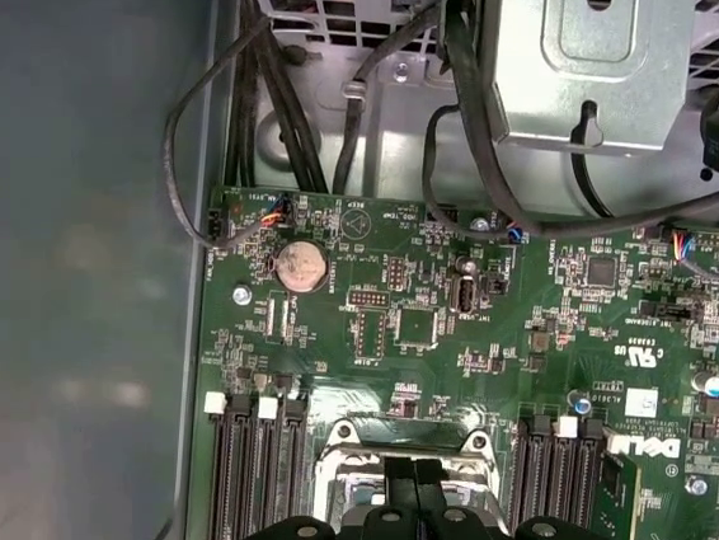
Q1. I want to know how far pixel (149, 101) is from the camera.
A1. Estimated at 6.0 in.

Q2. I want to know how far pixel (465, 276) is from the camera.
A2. Estimated at 7.6 in.

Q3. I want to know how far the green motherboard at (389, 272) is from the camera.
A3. Estimated at 8.1 in.

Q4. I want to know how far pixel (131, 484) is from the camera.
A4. Estimated at 6.4 in.

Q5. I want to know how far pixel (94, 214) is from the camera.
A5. Estimated at 5.1 in.

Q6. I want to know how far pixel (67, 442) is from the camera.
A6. Estimated at 5.0 in.

